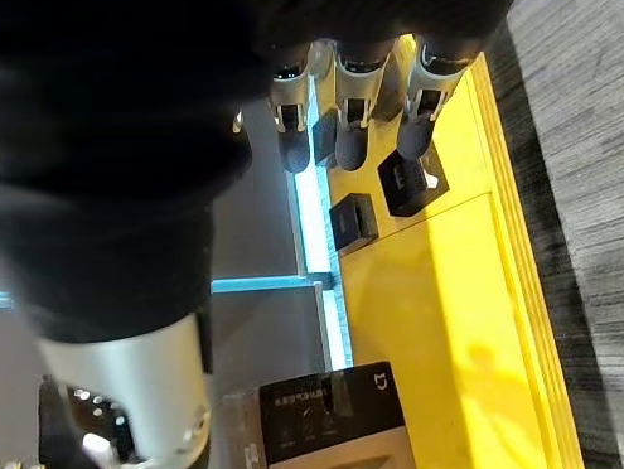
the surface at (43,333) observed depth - 7 cm
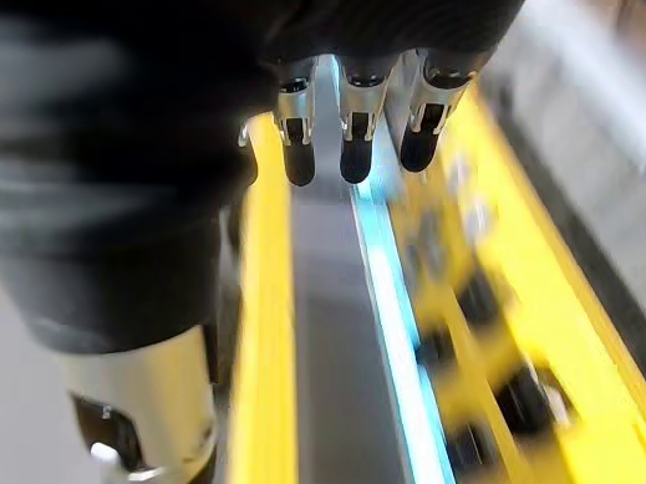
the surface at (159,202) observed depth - 6 cm
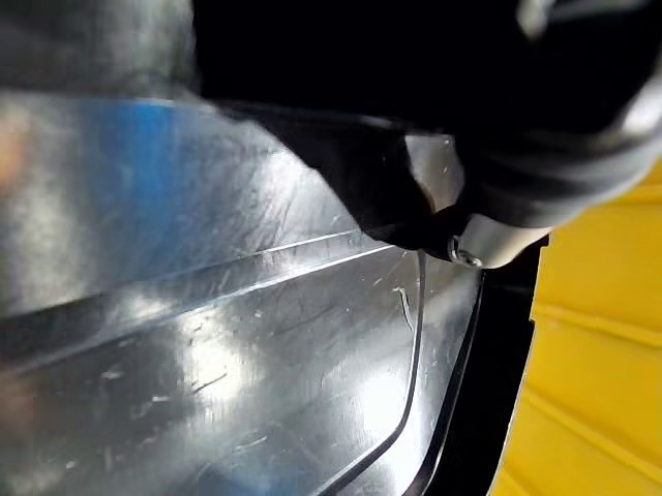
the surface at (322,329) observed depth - 11 cm
